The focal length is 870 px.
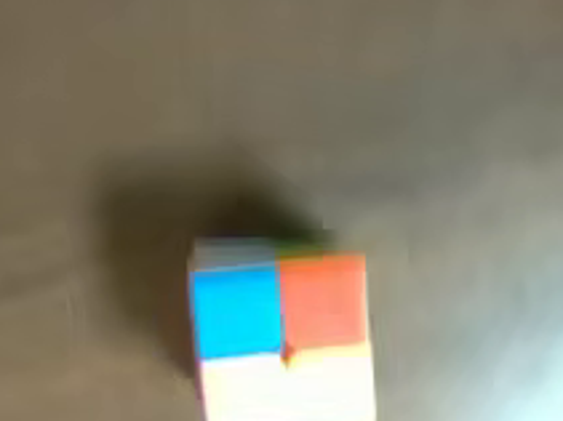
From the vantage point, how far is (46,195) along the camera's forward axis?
0.924ft

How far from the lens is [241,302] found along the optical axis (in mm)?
241

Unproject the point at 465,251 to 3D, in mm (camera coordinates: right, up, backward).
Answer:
(62, -15, -299)

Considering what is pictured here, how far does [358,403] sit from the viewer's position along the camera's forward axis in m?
0.25

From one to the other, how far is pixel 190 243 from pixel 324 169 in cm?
5.1

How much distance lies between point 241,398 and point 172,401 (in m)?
0.06

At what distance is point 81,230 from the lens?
11.18 inches

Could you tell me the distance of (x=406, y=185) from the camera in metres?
0.29

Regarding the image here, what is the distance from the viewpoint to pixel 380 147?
0.958ft

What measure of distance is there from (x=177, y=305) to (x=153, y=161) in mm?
49

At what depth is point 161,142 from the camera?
0.28 metres

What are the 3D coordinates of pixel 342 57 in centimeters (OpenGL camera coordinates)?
(1.9, 4.9, -28.8)

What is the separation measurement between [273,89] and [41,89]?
0.246 feet

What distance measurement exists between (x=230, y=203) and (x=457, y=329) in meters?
0.09

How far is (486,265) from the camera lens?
30.0 cm

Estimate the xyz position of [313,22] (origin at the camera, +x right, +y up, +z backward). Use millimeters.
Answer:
(10, 60, -286)

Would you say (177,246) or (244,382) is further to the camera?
(177,246)

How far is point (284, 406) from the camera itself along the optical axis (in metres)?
0.25

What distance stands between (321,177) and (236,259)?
47 mm
